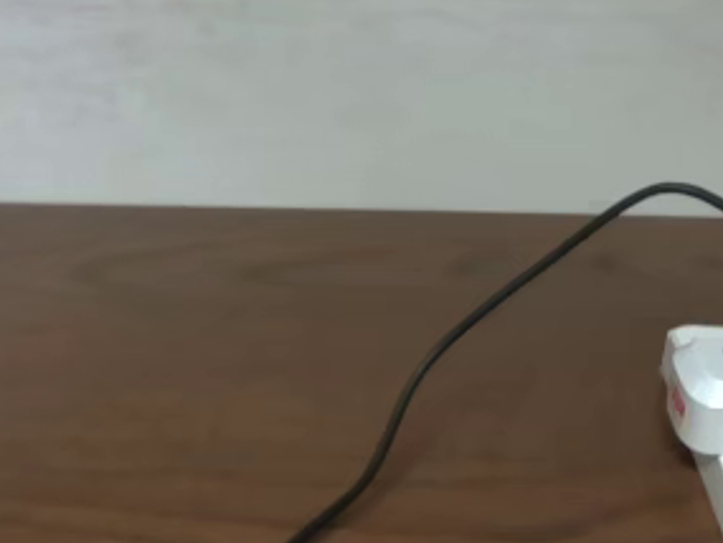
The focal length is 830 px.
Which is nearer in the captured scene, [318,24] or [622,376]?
[622,376]

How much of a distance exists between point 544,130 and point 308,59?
172 mm

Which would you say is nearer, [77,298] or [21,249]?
[77,298]

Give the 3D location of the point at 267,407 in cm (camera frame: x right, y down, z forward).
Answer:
(-4.5, 6.8, 41.9)

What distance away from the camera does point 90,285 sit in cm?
55.3

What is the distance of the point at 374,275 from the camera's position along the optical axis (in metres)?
0.54

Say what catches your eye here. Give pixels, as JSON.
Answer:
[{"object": "cable", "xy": [386, 440]}]

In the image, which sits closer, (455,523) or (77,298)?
(455,523)

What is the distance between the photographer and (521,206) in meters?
0.62

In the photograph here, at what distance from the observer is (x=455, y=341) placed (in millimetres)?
462

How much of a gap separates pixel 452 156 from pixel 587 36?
0.413 ft

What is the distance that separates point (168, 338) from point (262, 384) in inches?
3.08

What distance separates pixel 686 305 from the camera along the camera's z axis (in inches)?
18.89

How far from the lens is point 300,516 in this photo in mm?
347

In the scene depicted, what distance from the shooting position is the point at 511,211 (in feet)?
2.04

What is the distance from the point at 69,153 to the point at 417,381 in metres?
0.37

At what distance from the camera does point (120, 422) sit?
1.371 ft

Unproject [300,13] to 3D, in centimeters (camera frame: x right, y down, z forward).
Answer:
(-3.7, -17.1, 57.8)
